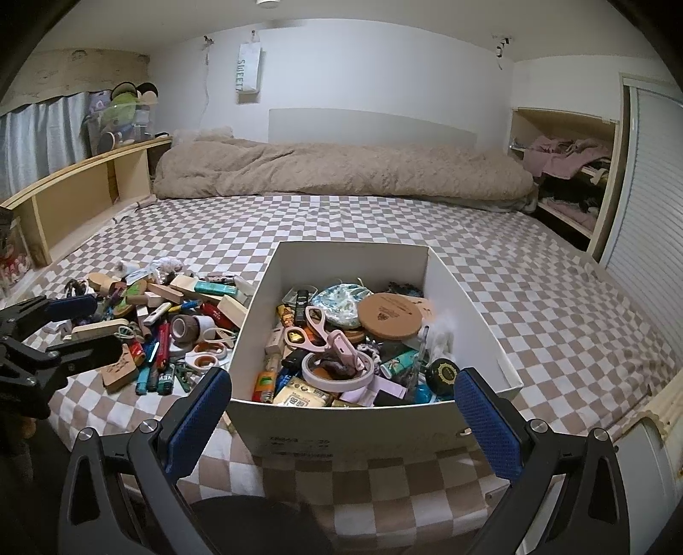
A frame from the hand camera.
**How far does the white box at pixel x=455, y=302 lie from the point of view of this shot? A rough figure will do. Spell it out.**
three hundred forty-one millimetres

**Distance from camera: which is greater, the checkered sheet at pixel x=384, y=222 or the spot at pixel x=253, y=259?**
the checkered sheet at pixel x=384, y=222

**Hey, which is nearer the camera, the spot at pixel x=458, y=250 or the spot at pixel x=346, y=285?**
the spot at pixel x=346, y=285

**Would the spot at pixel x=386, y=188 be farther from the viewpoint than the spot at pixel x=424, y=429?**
yes

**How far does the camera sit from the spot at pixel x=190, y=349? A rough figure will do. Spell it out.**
three hundred fifty-two millimetres

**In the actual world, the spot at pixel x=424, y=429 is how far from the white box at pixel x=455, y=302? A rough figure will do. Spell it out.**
one hundred ninety-two millimetres

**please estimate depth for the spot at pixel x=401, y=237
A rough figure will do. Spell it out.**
seven hundred fifty-two millimetres

